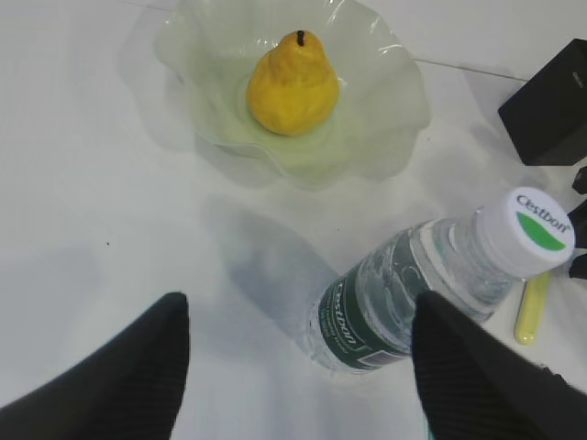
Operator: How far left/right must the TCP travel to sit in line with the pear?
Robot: left: 0.5 centimetres
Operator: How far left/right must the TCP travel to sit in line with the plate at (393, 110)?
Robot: right: 8.3 centimetres
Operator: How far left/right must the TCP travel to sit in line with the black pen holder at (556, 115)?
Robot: right: 24.3 centimetres
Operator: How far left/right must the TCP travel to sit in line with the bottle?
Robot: right: 5.7 centimetres
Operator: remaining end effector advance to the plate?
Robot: about 29.9 centimetres
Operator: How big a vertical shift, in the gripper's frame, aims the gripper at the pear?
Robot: up: 3.7 centimetres
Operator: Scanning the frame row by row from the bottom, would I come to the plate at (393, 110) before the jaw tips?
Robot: no
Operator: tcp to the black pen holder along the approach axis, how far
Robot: about 33.3 centimetres
